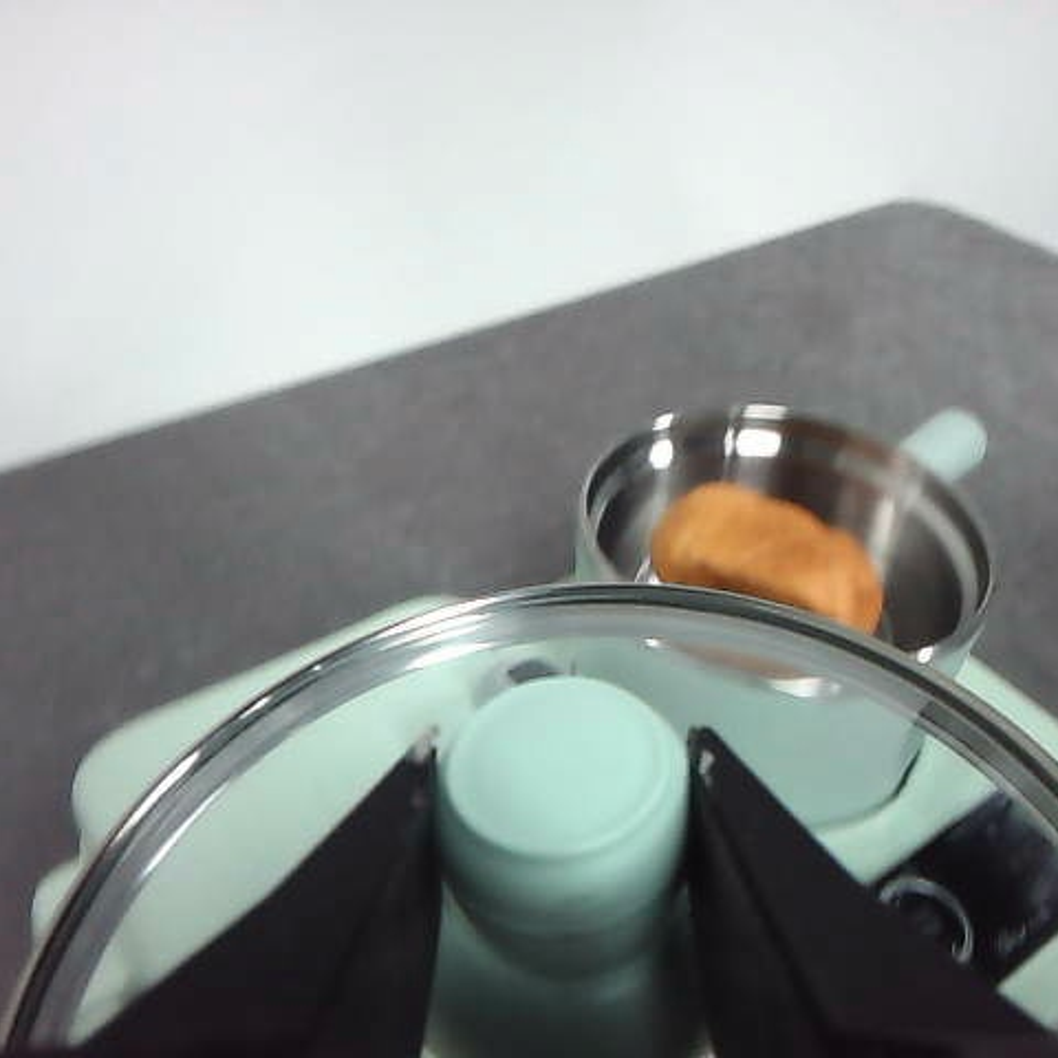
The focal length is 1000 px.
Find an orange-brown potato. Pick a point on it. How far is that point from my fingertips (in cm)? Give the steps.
Where the fingertips would meet: at (571, 770), depth ≈ 12.3 cm
Orange-brown potato: at (730, 538), depth ≈ 37.9 cm
Ahead = object depth - fingertip depth = 37.9 - 12.3 = 25.6 cm
Right of the fingertips ≈ 6.2 cm
Down from the fingertips ≈ -2.6 cm
Total distance = sqrt(ahead^2 + right^2 + down^2) = sqrt(25.6^2 + 6.2^2 + (-2.6)^2) = 26.5 cm
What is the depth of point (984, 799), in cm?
38.9
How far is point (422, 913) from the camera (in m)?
0.107
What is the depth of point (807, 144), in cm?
89.7
